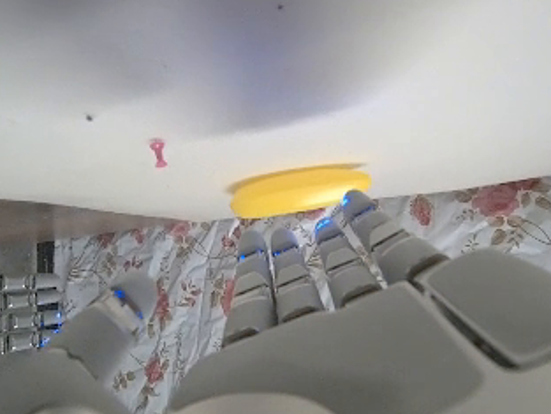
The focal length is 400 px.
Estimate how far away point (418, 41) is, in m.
0.158
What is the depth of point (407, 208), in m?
0.638
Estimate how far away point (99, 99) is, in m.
0.183
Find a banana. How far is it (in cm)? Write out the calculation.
Position in the image: (298, 189)
Opposite edges: (231, 201), (370, 178)
Size in pixels = sqrt((370 - 231)**2 + (201 - 178)**2) = 141 px
Real size ~ 13.5 cm
Depth = focal length * real size / size in pixels = 400 * 13.5 / 141 = 38.3 cm
